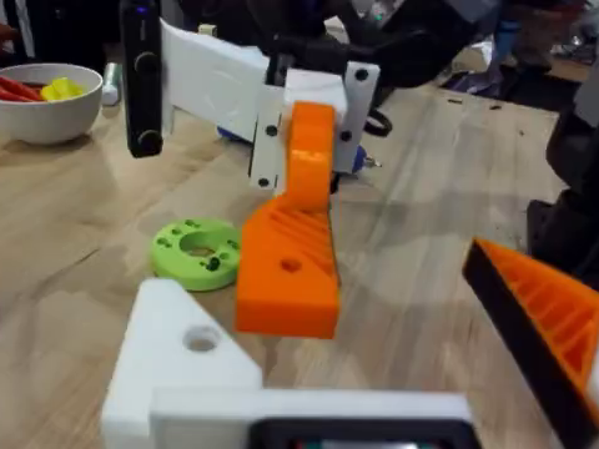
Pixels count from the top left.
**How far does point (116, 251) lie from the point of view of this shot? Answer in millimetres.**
419 mm

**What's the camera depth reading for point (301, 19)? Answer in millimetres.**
330 mm

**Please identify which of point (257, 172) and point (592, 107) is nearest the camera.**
point (257, 172)

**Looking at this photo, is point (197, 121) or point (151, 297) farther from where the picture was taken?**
point (197, 121)

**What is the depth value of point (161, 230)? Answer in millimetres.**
421 mm

